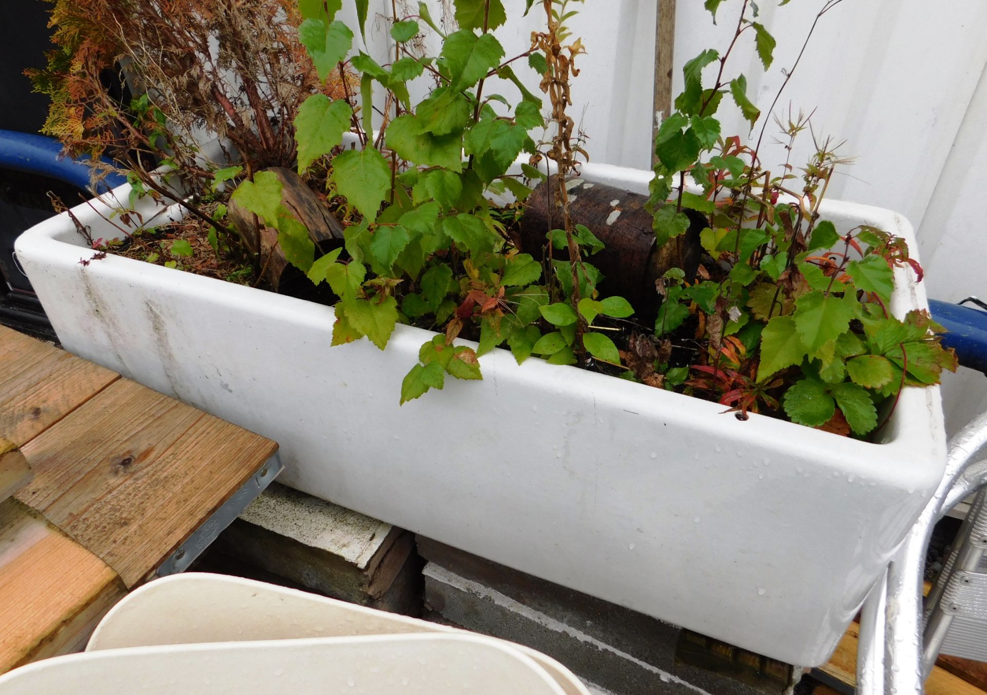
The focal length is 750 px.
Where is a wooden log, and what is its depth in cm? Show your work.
Position in the image: (617, 236)
Edge pixels: (528, 202), (696, 268)
Size in pixels = sqrt((696 - 528)**2 + (268 - 202)**2) = 180 px
Physical size ~ 20.4 cm
Depth = focal length * physical size / size in pixels = 750 * 20.4 / 180 = 85.0 cm
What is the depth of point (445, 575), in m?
0.985
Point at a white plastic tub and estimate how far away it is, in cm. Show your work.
Position in the image: (527, 448)
Edge pixels: (43, 303), (893, 545)
Size in pixels = sqrt((893 - 43)**2 + (545 - 303)**2) = 884 px
Physical size ~ 90.0 cm
Depth = focal length * physical size / size in pixels = 750 * 90.0 / 884 = 76.4 cm
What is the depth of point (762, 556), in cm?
69.5
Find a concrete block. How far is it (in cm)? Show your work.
Position in the image: (323, 550)
Edge pixels: (230, 526), (419, 575)
Size in pixels = sqrt((419 - 230)**2 + (575 - 526)**2) = 195 px
Physical size ~ 25.4 cm
Depth = focal length * physical size / size in pixels = 750 * 25.4 / 195 = 97.7 cm
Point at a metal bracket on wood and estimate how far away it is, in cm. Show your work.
Position in the image: (221, 518)
Edge pixels: (157, 575), (280, 459)
Size in pixels = sqrt((280 - 157)**2 + (575 - 459)**2) = 169 px
Physical size ~ 18.8 cm
Depth = focal length * physical size / size in pixels = 750 * 18.8 / 169 = 83.4 cm
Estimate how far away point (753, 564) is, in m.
0.704
